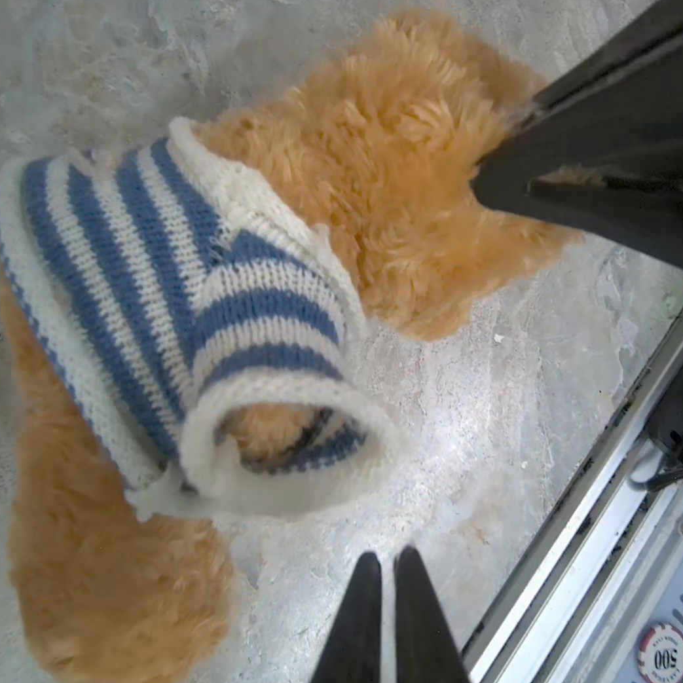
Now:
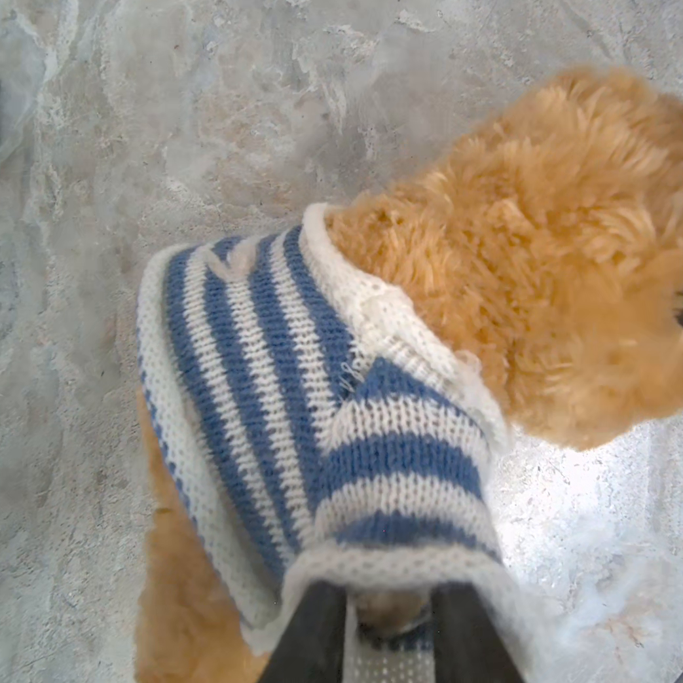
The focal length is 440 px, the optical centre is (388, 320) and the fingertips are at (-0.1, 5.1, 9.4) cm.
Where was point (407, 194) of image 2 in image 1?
[268, 106]
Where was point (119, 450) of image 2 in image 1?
out of view
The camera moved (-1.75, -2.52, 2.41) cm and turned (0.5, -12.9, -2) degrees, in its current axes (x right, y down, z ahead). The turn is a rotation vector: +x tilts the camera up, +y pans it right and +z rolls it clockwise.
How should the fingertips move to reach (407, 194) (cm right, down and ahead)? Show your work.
Same point in image 1: (268, 106)
Lens distortion: small, but non-square pixels can throw off triangulation
Estimated depth ≈ 12.1 cm
Right of the camera ≈ 0.5 cm
Down from the camera ≈ -3.2 cm
From the fingertips = (right, down, depth) - fingertips = (0.5, -3.2, 12.1) - (-0.1, 5.1, 9.4) = (0.6, -8.3, 2.7) cm
Between the fingers? no
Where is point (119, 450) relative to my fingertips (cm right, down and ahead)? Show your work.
Same point in image 1: out of view, so can't triangulate
Estimated depth ≈ 25.2 cm
Right of the camera ≈ -15.4 cm
Down from the camera ≈ 6.9 cm
From the fingertips = (right, down, depth) - fingertips = (-15.4, 6.9, 25.2) - (-0.1, 5.1, 9.4) = (-15.3, 1.8, 15.8) cm
Between the fingers? no
